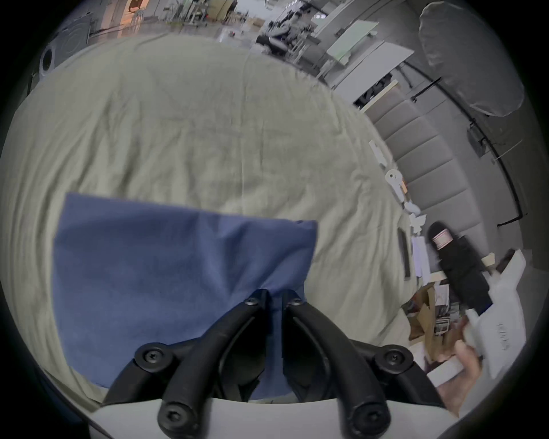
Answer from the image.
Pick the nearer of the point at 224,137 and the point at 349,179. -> The point at 224,137.
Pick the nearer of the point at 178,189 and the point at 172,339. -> The point at 172,339.
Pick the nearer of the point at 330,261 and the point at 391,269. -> The point at 330,261.
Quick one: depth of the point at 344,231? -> 267 millimetres.
